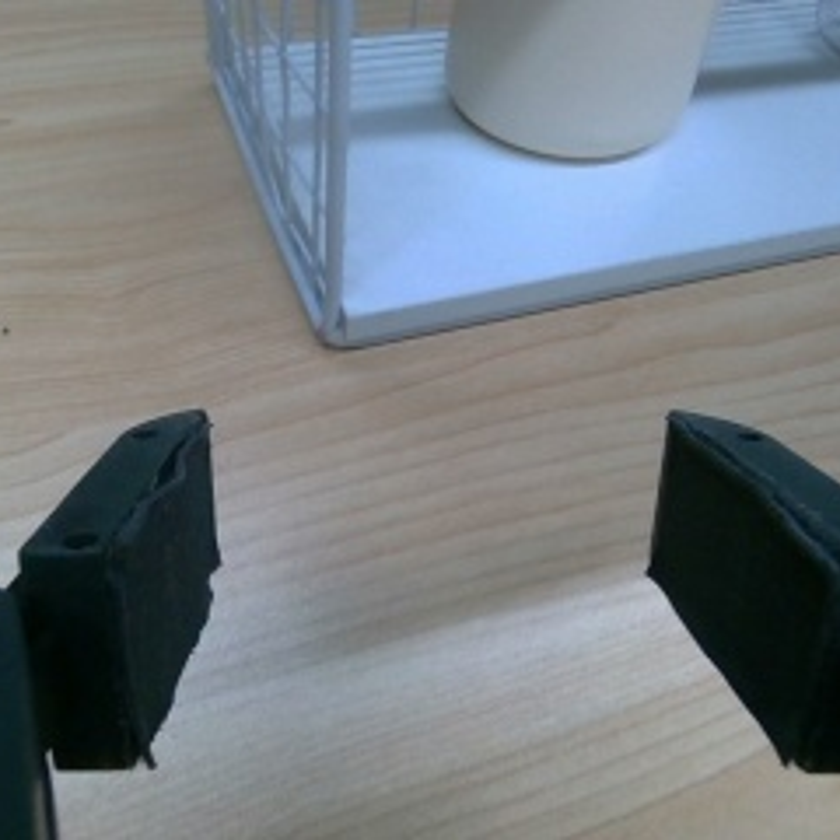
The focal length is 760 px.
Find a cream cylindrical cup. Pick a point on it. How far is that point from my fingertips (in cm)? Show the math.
Where the fingertips would meet: at (425, 470), depth ≈ 11.4 cm
Cream cylindrical cup: at (575, 71), depth ≈ 22.9 cm
Forward = object depth - fingertip depth = 22.9 - 11.4 = 11.5 cm
Right of the fingertips ≈ 5.6 cm
Down from the fingertips ≈ -11.3 cm
Straight-line distance = √(forward² + right² + down²) = √(11.5² + 5.6² + (-11.3)²) = 17.1 cm
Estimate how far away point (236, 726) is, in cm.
14.9
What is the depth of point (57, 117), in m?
0.28
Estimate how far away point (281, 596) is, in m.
0.17
